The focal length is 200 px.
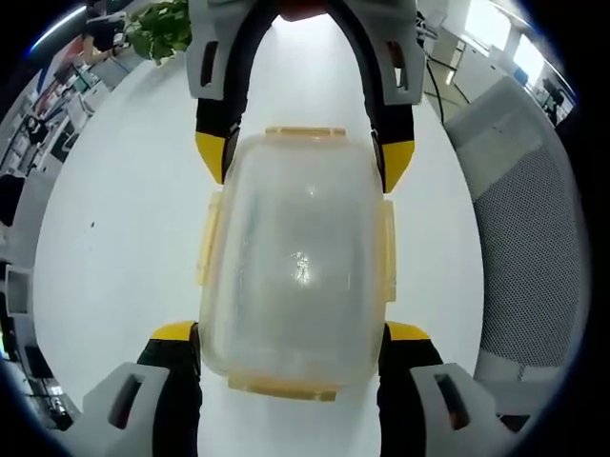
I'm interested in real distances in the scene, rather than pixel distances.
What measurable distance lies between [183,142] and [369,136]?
0.861 feet

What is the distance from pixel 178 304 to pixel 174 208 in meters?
0.11

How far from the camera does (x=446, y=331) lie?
145 mm

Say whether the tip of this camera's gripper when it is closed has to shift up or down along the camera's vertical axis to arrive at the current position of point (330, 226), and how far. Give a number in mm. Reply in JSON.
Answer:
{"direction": "up", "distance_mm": 53}

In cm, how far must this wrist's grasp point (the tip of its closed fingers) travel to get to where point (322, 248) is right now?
4.3

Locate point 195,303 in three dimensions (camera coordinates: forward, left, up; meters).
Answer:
(0.173, 0.103, -0.072)

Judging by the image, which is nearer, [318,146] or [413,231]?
[318,146]

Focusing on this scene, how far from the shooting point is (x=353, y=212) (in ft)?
0.43

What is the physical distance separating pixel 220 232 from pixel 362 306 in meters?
0.10

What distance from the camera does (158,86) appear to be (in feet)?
1.15

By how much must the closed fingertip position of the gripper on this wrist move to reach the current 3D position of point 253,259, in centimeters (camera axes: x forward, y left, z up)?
(0.1, 2.7, 3.2)

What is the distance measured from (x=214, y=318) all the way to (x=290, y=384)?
0.06 metres

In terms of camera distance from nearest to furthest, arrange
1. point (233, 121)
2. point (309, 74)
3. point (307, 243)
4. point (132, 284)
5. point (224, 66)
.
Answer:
1. point (224, 66)
2. point (233, 121)
3. point (307, 243)
4. point (132, 284)
5. point (309, 74)

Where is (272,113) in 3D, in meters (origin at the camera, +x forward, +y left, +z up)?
(0.247, 0.038, 0.163)

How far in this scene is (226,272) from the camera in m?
0.12

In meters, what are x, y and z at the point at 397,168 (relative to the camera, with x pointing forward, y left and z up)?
(0.111, -0.061, 0.038)

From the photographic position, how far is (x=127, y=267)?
0.621 feet

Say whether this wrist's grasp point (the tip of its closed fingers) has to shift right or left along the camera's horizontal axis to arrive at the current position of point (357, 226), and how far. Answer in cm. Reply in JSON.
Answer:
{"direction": "right", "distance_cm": 4.1}

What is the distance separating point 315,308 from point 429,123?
31.5 centimetres

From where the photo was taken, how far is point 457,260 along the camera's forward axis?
16.8cm

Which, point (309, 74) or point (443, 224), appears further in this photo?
point (309, 74)

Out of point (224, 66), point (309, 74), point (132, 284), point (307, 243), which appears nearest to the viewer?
point (224, 66)

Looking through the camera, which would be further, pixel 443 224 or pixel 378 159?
pixel 443 224

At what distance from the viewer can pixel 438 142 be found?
222 millimetres

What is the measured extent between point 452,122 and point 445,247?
0.23 meters

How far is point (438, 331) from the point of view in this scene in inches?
5.76

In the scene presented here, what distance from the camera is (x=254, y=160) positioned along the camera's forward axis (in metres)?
0.14
